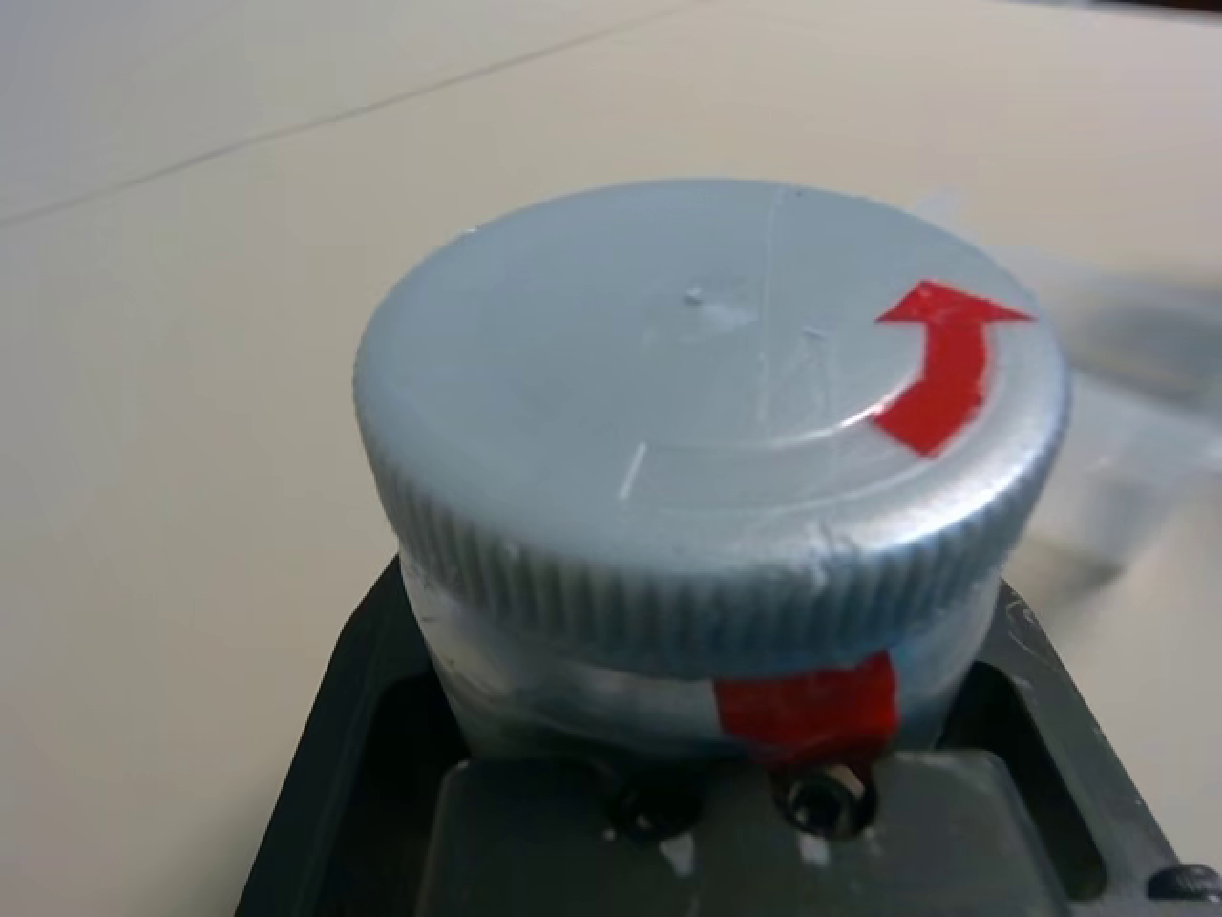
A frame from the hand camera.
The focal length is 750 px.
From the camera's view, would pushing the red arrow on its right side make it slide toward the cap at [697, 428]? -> Yes
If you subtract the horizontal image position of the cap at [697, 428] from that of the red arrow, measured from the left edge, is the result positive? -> Yes
